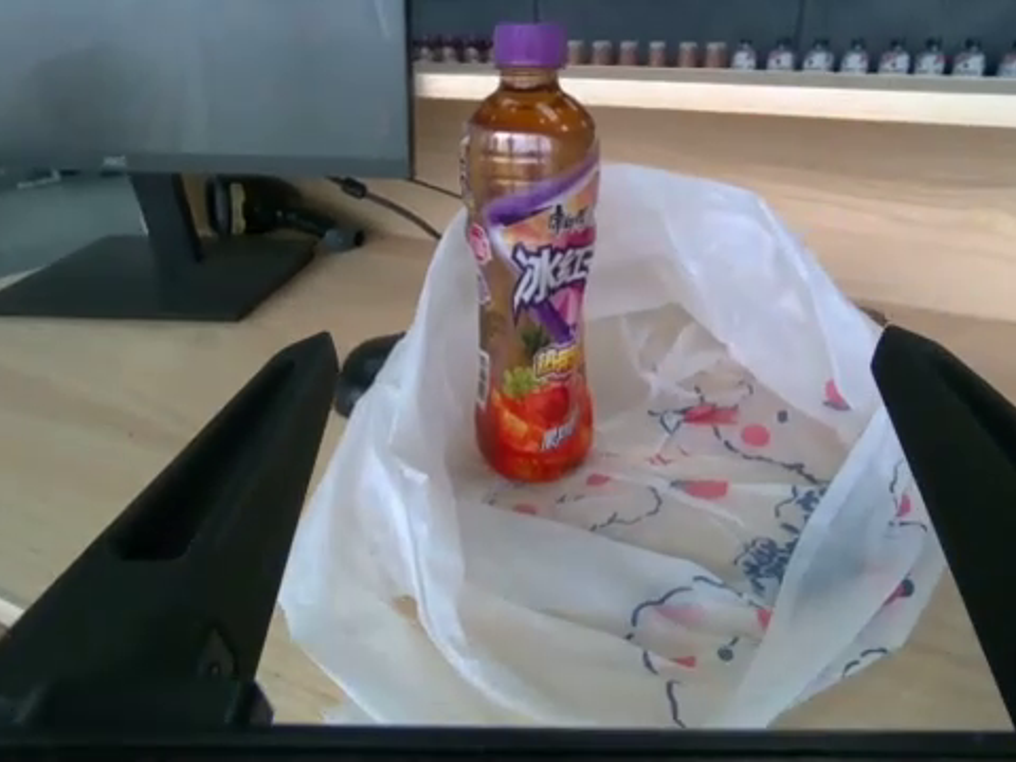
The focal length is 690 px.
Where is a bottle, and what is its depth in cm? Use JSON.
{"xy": [528, 149], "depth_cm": 30.0}
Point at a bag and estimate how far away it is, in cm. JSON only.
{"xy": [663, 591], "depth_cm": 30.7}
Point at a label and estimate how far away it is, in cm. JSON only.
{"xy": [532, 229], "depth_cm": 31.0}
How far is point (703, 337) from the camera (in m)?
0.462
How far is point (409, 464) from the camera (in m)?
0.306
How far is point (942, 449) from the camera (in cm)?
9.9
